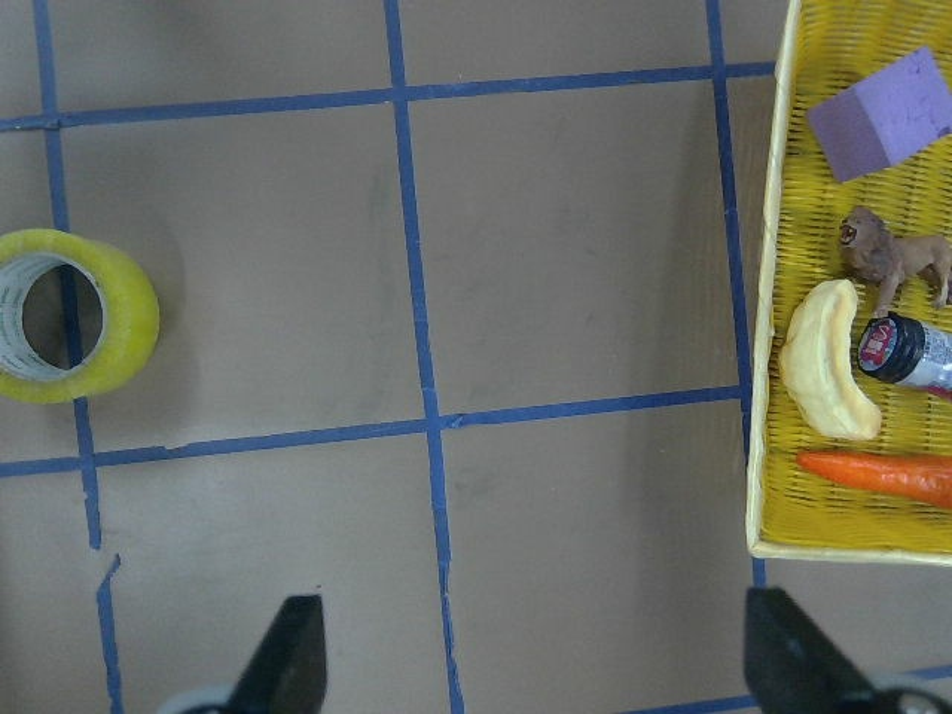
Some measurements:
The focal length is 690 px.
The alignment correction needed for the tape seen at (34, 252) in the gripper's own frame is 296 millimeters left and 97 millimeters up.
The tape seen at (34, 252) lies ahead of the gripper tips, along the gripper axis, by 284 millimeters.
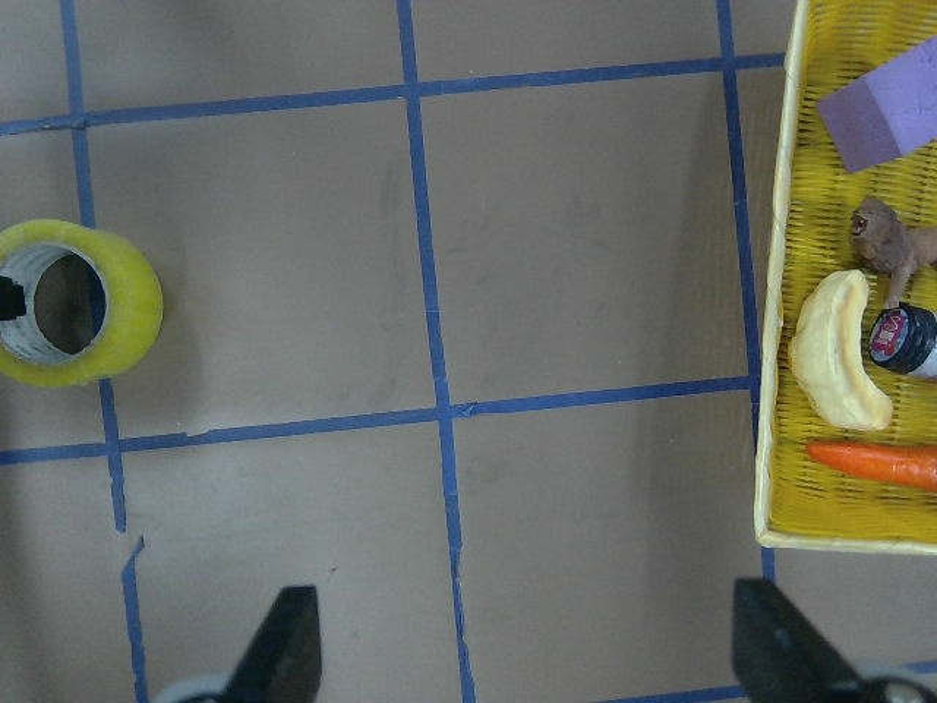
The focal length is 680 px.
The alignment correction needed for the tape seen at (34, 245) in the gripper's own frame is 301 millimeters left and 99 millimeters up.
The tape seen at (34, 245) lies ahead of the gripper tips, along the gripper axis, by 293 millimeters.
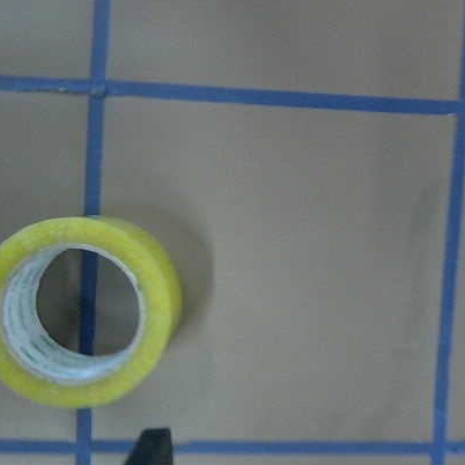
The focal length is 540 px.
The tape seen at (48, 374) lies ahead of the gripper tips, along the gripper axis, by 149 millimeters.
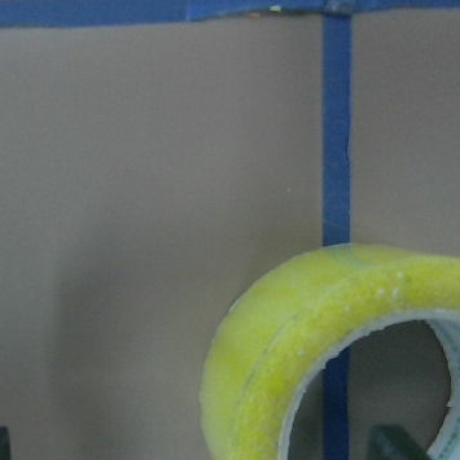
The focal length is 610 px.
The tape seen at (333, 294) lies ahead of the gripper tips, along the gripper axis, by 15 millimeters.
